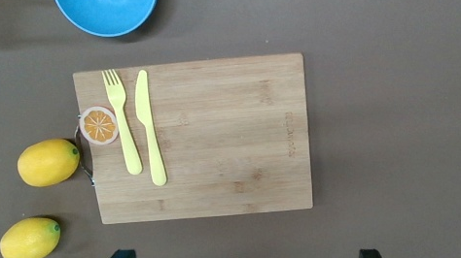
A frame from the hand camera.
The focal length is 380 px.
**Of the two objects the orange seen at (97, 120) and the wooden cutting board seen at (231, 120), which is shorter lengthwise in real life?
(A) the wooden cutting board
(B) the orange**
(B) the orange

**If the robot picked up the yellow knife seen at (143, 102), would it need to carry it left or right to reach the wooden cutting board seen at (231, 120)?
(A) right
(B) left**
(A) right

**The wooden cutting board seen at (231, 120) stays where it is. Does the orange seen at (97, 120) need to be moved left or right to reach it?
(A) right
(B) left**
(A) right

